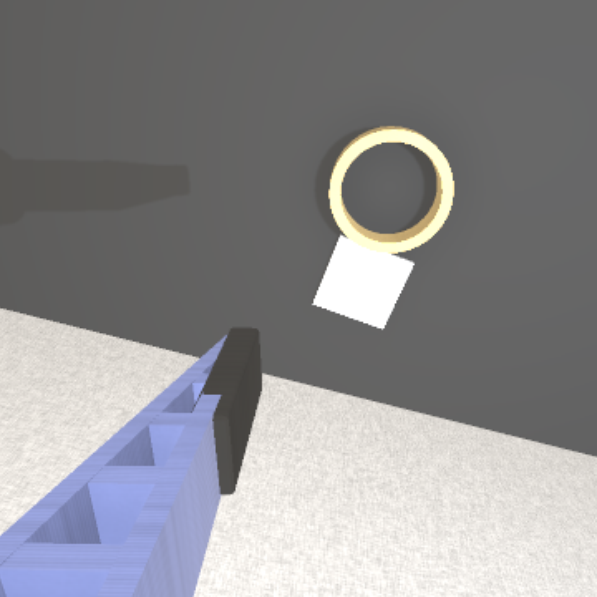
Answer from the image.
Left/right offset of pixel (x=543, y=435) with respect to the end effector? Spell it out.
Seventeen centimetres right
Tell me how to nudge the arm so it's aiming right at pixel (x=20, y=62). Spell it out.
Twenty-six centimetres left, seven centimetres up
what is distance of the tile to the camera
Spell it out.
Forty-four centimetres
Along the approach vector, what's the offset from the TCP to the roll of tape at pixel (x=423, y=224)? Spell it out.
Thirty centimetres
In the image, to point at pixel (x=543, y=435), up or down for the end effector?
Down
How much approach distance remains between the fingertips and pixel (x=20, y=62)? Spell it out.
Thirty-one centimetres
